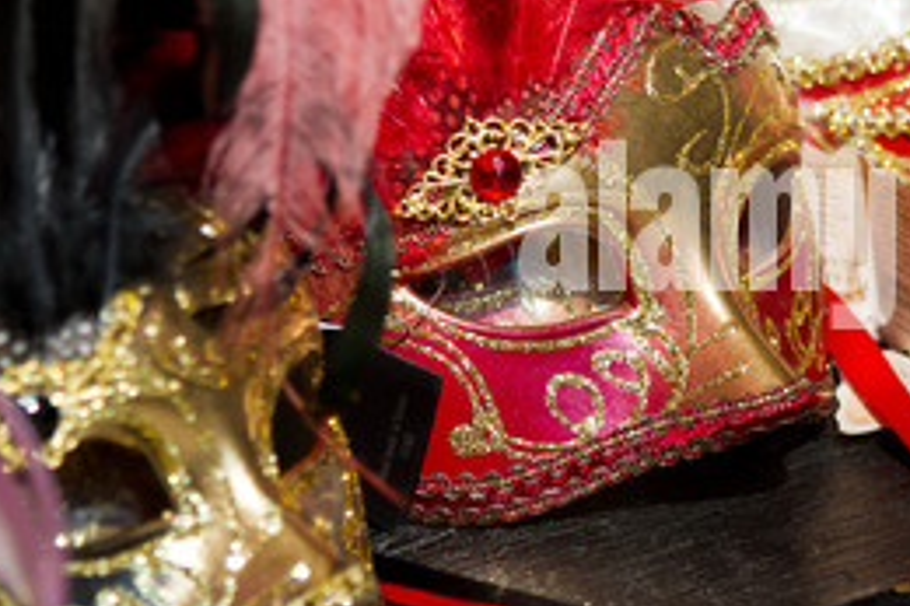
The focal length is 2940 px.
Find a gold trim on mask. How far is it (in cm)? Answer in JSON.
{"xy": [460, 162], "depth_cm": 67.8}
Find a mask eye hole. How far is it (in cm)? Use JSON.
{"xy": [533, 278], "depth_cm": 69.3}
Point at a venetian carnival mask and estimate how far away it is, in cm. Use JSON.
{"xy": [610, 274], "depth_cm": 69.9}
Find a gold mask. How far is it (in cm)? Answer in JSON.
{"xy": [169, 516], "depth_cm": 58.4}
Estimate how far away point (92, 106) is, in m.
0.568
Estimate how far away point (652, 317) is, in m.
0.699
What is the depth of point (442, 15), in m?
0.681
